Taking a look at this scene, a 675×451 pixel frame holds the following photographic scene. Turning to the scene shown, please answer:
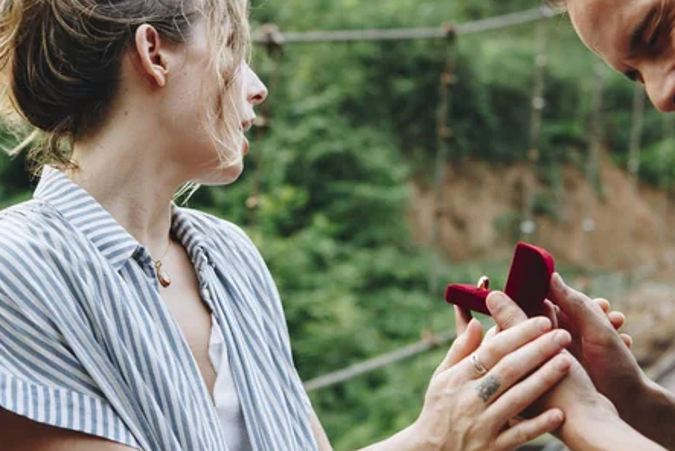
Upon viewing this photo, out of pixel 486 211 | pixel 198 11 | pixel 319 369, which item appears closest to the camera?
pixel 198 11

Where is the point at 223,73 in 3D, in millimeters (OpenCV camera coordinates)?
(-138, -183, 1237)

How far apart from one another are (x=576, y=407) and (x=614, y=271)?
13597 mm

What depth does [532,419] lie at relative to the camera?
104cm

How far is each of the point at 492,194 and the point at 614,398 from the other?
11936 mm

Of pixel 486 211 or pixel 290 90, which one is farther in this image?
pixel 486 211

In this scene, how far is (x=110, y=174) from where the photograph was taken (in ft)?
3.96

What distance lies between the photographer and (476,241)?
41.6 ft

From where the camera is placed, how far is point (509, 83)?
12455 millimetres

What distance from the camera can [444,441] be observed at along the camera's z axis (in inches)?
44.5

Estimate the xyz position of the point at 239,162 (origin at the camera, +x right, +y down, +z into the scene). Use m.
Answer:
(-0.12, -0.08, 1.29)

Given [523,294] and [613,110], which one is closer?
[523,294]

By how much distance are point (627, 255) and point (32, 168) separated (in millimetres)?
13672

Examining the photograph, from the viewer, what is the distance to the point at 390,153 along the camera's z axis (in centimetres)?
984

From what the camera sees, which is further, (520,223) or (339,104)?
(520,223)

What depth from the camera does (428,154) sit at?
11823mm

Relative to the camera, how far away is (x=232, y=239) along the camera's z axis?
1408 mm

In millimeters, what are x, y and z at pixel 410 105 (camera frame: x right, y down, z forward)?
(809, -1323, 11282)

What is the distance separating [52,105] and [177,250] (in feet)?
0.82

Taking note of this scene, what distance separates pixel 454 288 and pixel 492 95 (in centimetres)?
1155

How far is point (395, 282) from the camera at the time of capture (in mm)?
9258

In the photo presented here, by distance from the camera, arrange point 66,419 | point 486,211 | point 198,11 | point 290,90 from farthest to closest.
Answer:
point 486,211 > point 290,90 > point 198,11 > point 66,419

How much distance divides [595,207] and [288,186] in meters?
6.96
